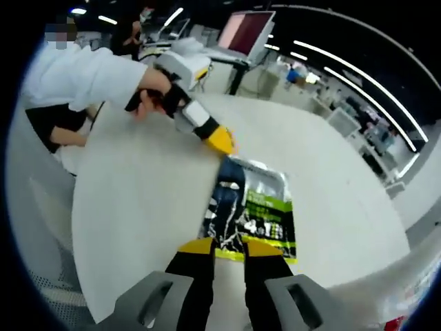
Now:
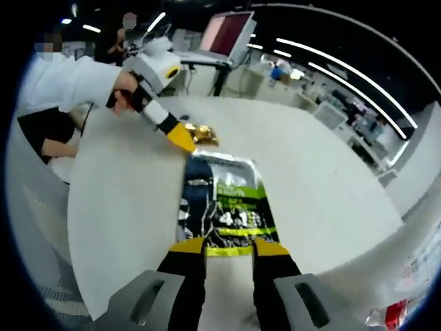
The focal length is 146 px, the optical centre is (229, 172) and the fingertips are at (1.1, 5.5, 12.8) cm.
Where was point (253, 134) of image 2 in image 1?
[271, 138]
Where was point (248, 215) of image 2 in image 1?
[272, 226]
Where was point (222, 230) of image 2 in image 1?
[245, 236]
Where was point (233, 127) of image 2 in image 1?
[251, 128]
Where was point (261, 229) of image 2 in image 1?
[281, 242]
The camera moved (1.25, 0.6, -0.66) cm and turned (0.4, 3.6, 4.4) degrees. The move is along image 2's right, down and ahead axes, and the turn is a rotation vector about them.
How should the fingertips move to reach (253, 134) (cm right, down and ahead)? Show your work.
In image 1: (271, 138)
Lens distortion: small
With the camera's turn undone = (271, 138) rotated by (-0.4, -3.6, -4.4) degrees = (259, 137)
Disparity in x = 259 - 253 = 6 px, too small to triangulate
Depth by eye: about 33.9 cm
Right of the camera: about 5.9 cm
Down from the camera: about -8.9 cm
Offset = (right, down, depth) - fingertips = (5.9, -8.9, 33.9) - (1.1, 5.5, 12.8) = (4.8, -14.4, 21.1) cm
Between the fingers? no
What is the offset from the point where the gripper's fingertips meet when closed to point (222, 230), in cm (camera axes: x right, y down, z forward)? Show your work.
In image 1: (245, 236)
Lens distortion: too large to triangulate
Depth by eye: about 15.4 cm
Right of the camera: about -0.8 cm
Down from the camera: about 6.5 cm
Offset = (right, down, depth) - fingertips = (-0.8, 6.5, 15.4) - (1.1, 5.5, 12.8) = (-1.9, 1.0, 2.6) cm
Between the fingers? no
